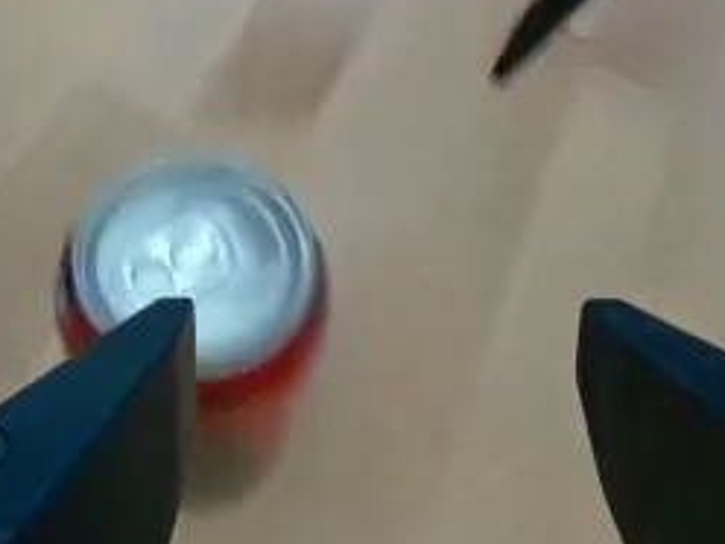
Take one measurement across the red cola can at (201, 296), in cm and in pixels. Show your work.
Physical span ≈ 6.6 cm
Opposite edges: (102, 189), (294, 398)
Span in pixels = √((294 - 102)² + (398 - 189)²) = 284 px
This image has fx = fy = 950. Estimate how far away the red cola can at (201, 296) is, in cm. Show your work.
Distance = focal length × physical span / span in pixels = 950 × 6.6 / 284 = 22.1 cm
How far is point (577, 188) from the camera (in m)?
0.385
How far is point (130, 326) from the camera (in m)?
0.097
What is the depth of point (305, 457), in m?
0.317
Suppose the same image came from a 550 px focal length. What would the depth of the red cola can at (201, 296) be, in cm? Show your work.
Distance = focal length × physical span / span in pixels = 550 × 6.6 / 284 = 12.8 cm
